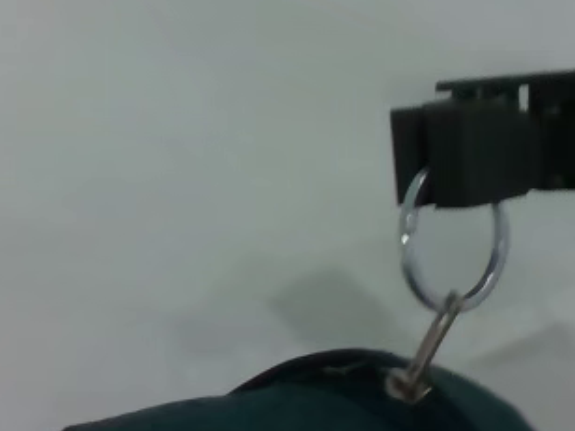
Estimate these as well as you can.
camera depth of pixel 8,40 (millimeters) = 584
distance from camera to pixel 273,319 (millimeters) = 471
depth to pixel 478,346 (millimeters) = 480
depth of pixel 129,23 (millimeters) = 615
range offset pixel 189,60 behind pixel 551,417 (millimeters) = 139
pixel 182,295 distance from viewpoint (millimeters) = 473
